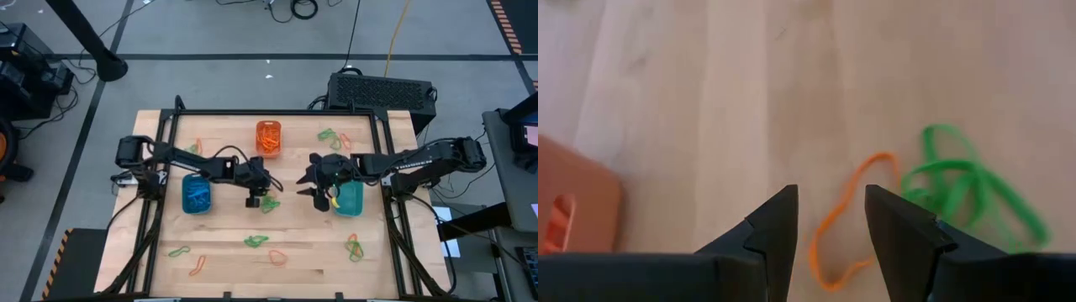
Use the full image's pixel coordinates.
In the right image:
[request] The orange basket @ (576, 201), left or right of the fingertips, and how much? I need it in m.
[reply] The lateral move that lines the hand up with the orange basket @ (576, 201) is 0.12m to the left.
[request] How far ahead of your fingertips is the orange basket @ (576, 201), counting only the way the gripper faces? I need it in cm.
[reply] Ignoring sideways offset, the orange basket @ (576, 201) is ahead of the fingertips along the gripper's axis by 2cm.
